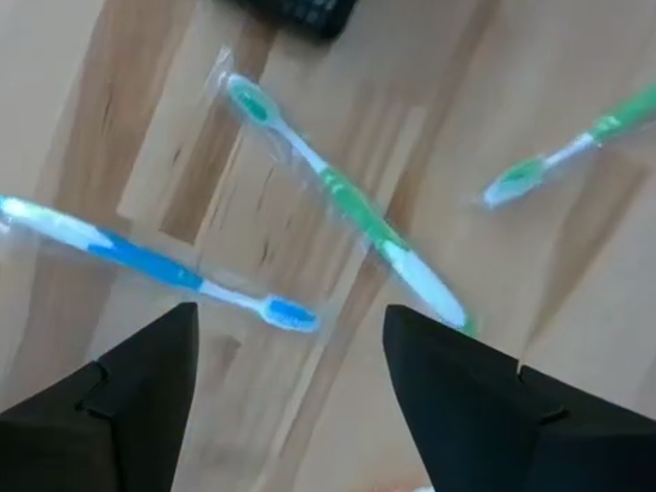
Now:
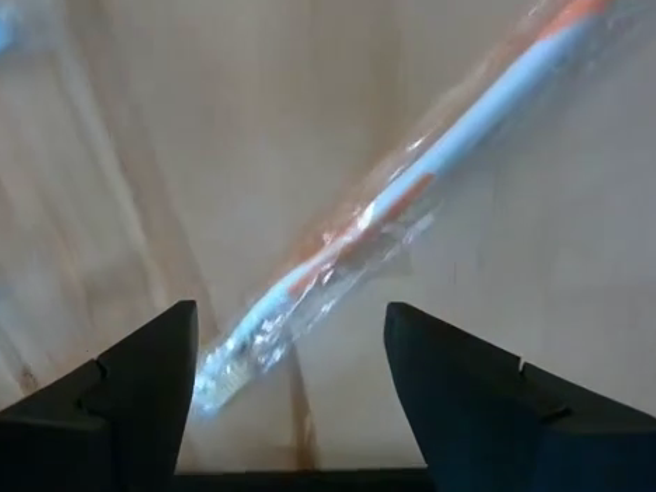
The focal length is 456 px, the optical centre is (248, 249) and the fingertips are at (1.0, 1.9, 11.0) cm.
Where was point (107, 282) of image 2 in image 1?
[237, 455]
